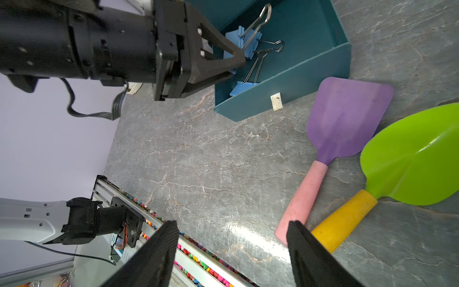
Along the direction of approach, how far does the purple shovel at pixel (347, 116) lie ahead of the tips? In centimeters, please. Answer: 12.3 centimeters.
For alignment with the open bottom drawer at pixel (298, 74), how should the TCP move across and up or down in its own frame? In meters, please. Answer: Right: 0.081 meters / up: 0.066 meters.
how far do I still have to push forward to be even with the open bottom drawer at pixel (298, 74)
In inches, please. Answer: 5.8 inches.
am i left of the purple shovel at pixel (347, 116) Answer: Yes.
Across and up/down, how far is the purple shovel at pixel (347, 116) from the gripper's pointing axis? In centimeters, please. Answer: Right: 13.9 centimeters / up: 2.4 centimeters.
